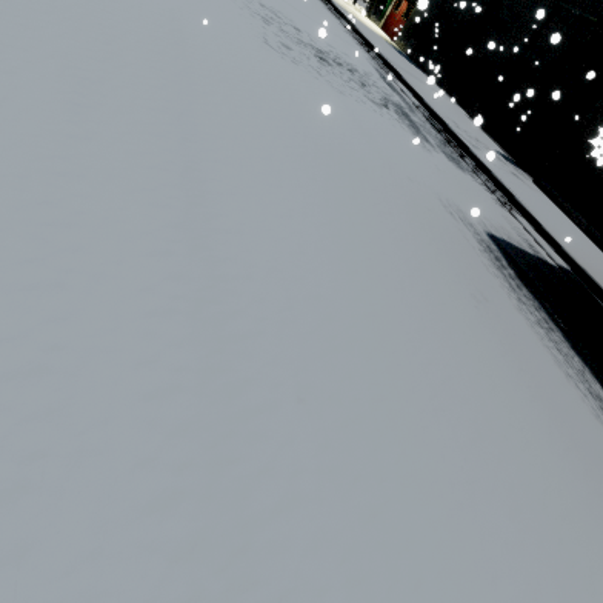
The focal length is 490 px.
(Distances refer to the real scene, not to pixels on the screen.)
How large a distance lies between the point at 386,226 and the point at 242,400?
4178 millimetres

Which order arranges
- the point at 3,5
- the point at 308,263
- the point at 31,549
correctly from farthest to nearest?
the point at 3,5
the point at 308,263
the point at 31,549

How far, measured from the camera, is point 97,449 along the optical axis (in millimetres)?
2319

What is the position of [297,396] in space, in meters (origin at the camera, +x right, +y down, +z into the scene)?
(-0.01, 0.63, 3.22)

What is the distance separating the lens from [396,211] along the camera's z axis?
7200 mm

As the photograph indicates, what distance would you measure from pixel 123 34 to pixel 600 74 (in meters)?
15.1

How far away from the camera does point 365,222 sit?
245 inches

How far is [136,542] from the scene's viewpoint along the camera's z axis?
2.08 m

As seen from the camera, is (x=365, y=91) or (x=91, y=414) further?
(x=365, y=91)

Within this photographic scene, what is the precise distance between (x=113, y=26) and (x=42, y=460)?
6363 mm

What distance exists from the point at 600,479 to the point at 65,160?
5.39 m

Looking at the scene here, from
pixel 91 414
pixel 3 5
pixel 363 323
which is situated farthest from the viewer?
pixel 3 5

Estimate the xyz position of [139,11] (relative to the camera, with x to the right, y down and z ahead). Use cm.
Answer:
(-237, -430, 792)

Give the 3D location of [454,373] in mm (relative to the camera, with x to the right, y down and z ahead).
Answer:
(1458, 683, 4497)

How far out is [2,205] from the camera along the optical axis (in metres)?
3.24

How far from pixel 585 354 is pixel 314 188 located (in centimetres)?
459

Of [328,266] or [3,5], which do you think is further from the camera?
[3,5]

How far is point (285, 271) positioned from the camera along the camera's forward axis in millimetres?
4336

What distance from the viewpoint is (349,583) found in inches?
93.8

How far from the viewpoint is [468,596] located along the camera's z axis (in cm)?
264

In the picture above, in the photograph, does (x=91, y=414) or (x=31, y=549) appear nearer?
(x=31, y=549)

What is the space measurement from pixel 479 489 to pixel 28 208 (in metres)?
3.60

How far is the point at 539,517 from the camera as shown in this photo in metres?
3.49
